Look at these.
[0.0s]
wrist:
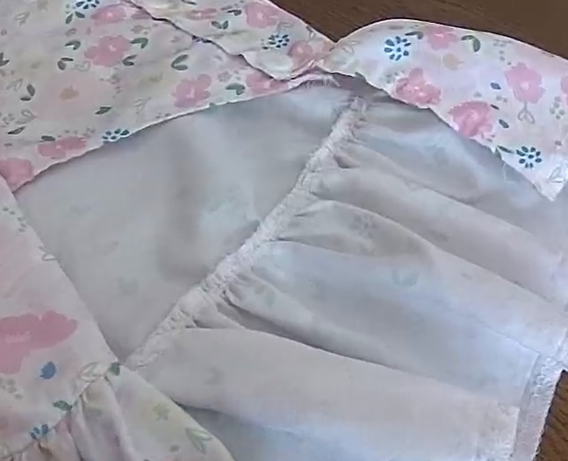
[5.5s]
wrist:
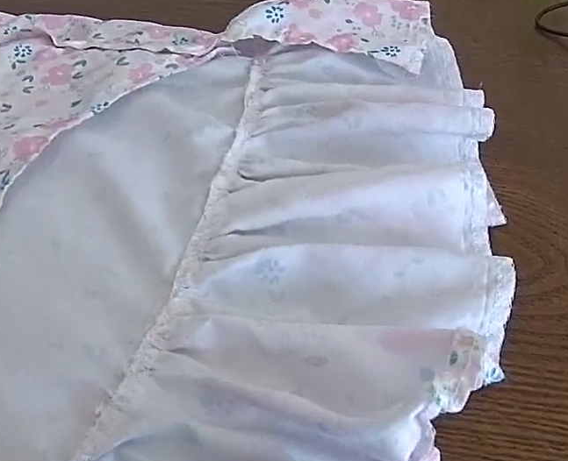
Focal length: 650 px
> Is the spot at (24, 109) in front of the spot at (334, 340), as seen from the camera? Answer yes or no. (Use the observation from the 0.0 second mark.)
no
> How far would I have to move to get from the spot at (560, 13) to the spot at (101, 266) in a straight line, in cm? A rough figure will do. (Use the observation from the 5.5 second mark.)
Somewhere around 45 cm.
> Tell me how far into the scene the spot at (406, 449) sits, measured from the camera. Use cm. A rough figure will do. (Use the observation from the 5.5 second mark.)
Depth: 16 cm.
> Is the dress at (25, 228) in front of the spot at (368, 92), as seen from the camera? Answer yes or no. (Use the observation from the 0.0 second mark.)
yes
